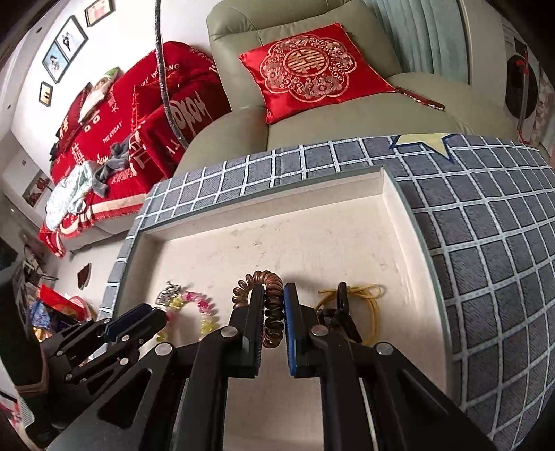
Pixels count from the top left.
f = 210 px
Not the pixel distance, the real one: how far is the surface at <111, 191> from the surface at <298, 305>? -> about 1188 mm
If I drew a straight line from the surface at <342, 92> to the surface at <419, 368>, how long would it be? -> about 655 mm
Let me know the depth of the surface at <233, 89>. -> about 734 mm
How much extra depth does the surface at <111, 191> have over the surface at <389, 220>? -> about 709 mm
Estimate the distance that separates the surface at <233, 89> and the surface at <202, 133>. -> about 354 mm
